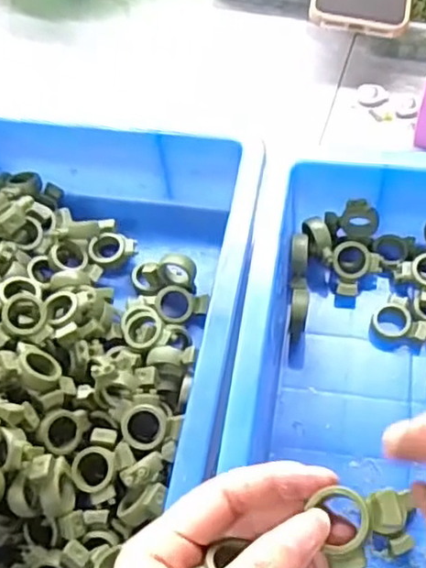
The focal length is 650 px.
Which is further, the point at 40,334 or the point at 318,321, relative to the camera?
the point at 318,321

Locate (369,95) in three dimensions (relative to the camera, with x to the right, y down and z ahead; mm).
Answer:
(133, -159, 561)

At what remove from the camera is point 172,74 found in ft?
2.049

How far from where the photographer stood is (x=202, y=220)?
502mm

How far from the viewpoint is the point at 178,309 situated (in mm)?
459

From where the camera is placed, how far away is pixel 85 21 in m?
0.648

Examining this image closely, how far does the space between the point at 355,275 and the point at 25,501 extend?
10.19 inches

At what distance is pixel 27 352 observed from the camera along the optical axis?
0.395 m

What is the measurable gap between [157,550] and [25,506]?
13.0 cm

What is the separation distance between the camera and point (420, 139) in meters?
0.518

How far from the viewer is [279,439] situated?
411 mm

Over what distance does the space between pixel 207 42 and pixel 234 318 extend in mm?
355

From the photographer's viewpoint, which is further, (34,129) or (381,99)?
(381,99)

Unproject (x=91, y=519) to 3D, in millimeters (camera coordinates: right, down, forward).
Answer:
(-70, 136, 369)

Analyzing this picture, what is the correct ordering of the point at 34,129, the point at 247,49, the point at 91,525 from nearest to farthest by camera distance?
the point at 91,525 → the point at 34,129 → the point at 247,49

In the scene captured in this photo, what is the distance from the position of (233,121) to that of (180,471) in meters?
0.363

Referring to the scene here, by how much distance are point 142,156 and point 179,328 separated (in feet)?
0.428

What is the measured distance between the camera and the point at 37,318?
41.5cm

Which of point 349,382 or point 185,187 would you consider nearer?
point 349,382

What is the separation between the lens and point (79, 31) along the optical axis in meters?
0.640

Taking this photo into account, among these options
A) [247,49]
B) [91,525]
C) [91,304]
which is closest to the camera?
[91,525]

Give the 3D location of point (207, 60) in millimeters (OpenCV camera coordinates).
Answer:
(-5, -207, 627)

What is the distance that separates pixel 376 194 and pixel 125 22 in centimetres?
33.4
